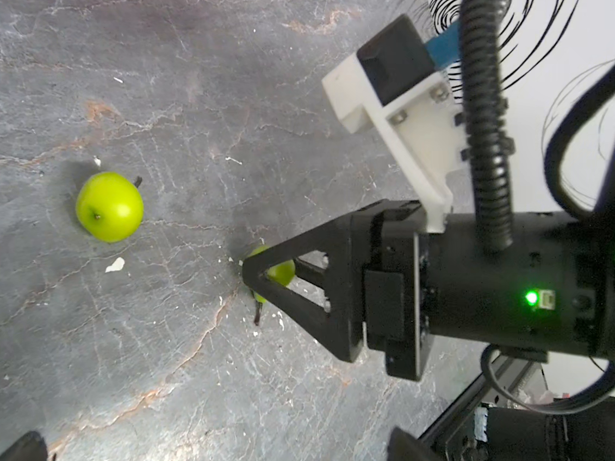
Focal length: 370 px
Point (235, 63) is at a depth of 0.28 m.
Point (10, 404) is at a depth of 0.13 m.
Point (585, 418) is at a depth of 0.39 m.
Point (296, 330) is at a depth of 0.27 m.
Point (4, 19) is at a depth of 0.15 m.
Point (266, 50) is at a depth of 0.32 m.
